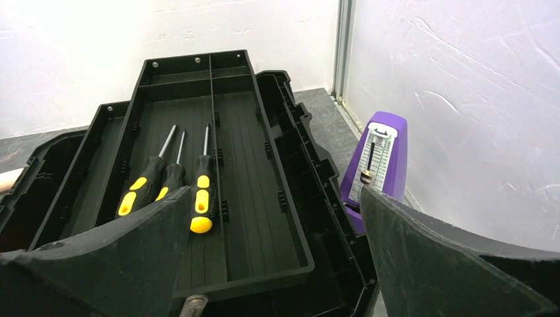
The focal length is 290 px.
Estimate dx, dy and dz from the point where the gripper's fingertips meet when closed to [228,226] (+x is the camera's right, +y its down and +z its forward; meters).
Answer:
(-0.041, 0.039, 0.089)

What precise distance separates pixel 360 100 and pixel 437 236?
0.644 m

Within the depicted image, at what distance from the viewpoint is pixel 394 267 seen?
10.5cm

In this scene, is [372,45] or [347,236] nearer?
[347,236]

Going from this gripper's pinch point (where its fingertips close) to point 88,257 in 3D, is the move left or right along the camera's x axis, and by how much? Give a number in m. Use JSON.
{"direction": "left", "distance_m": 0.045}

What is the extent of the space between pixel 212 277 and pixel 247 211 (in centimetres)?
6.4

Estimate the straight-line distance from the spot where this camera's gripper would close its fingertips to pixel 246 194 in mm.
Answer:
119

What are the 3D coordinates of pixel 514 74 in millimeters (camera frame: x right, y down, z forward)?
(251, -91, 300)

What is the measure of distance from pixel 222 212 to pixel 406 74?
410 millimetres

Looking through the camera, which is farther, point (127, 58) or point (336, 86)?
point (336, 86)

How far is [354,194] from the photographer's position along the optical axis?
1.259 ft

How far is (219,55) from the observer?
44.2cm

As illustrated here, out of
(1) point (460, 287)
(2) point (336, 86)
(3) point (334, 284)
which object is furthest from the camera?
(2) point (336, 86)

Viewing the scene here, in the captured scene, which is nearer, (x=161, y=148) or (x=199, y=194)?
(x=199, y=194)

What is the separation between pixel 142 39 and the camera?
2.038 feet

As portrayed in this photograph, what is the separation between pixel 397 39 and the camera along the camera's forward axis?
493 millimetres

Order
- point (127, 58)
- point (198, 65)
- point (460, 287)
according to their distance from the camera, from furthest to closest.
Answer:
point (127, 58) > point (198, 65) > point (460, 287)

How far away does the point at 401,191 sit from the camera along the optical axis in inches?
15.90

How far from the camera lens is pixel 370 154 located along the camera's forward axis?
0.340 m

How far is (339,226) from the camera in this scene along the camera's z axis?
0.272 metres

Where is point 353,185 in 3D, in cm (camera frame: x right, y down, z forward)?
(10.0, 3.4, 37.9)

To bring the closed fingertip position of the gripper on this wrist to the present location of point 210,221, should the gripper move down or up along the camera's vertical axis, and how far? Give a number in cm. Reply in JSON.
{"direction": "down", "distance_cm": 3.1}

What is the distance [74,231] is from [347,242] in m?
0.281

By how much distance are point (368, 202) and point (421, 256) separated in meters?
0.052

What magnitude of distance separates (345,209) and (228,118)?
0.179 metres

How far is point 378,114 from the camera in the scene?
0.337 metres

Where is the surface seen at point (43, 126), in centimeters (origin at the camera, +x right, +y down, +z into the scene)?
(-58.3, -8.3, 70.2)
